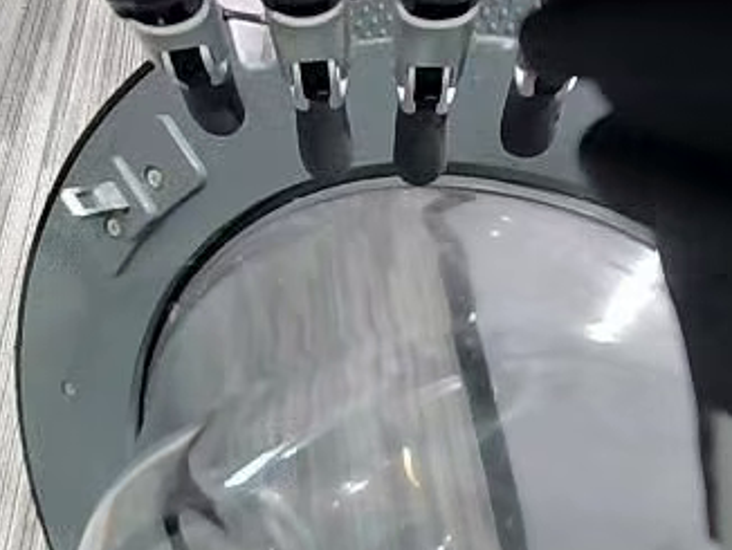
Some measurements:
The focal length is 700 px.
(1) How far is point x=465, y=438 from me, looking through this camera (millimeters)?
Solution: 230 millimeters
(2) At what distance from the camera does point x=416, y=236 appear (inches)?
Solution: 8.8 inches
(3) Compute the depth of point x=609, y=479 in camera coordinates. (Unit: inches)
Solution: 8.6 inches
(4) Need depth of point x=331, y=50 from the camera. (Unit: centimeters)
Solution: 15.1 centimeters
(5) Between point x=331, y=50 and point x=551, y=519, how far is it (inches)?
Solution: 6.3 inches
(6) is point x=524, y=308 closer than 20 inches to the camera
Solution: Yes
